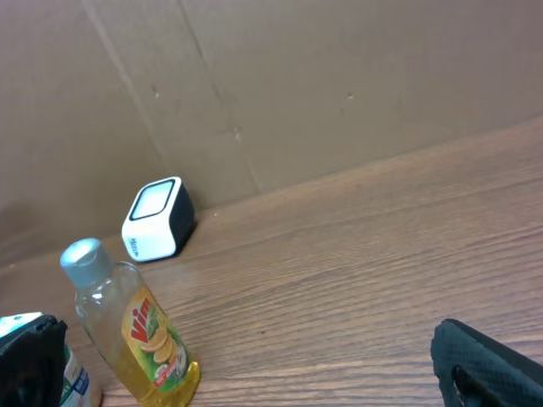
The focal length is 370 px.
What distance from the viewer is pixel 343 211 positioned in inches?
19.96

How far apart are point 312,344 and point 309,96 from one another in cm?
38.3

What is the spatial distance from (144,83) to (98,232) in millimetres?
343

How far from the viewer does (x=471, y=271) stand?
336 mm

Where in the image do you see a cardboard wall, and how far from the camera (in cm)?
[295,91], 57.3 cm

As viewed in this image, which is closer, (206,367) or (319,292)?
(206,367)

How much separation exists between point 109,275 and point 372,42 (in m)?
0.47

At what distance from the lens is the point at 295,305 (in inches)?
14.83

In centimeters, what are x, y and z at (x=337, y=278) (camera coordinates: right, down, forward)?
(7.0, 8.0, 39.1)

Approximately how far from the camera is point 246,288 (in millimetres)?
431

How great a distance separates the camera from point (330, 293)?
375 millimetres

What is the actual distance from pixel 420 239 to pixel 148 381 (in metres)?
0.30

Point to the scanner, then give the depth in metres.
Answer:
(157, 218), 0.551 metres

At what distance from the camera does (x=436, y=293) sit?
1.076 ft

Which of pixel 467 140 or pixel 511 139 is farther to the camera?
pixel 467 140

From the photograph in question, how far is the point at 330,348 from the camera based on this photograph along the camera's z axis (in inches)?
12.42

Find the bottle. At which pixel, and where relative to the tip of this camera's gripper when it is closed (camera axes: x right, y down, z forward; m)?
(131, 329), offset (-0.103, 0.062, 0.182)

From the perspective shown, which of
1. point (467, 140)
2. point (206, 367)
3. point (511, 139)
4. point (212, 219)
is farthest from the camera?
point (212, 219)

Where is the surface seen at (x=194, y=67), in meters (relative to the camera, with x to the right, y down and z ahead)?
(-0.123, -0.216, 0.575)

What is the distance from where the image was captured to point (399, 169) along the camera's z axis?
1.830ft
